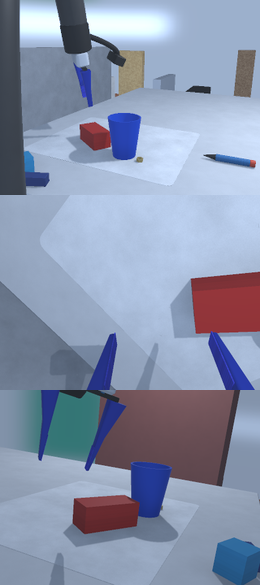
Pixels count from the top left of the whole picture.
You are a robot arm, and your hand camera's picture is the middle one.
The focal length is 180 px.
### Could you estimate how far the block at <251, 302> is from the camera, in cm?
Approximately 14 cm

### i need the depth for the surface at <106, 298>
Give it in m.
Approximately 0.22 m

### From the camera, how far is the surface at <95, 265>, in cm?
Approximately 21 cm

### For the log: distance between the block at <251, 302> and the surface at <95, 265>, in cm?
Approximately 16 cm

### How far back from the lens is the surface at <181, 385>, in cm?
Approximately 24 cm

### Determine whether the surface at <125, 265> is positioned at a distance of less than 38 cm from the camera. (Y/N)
Y

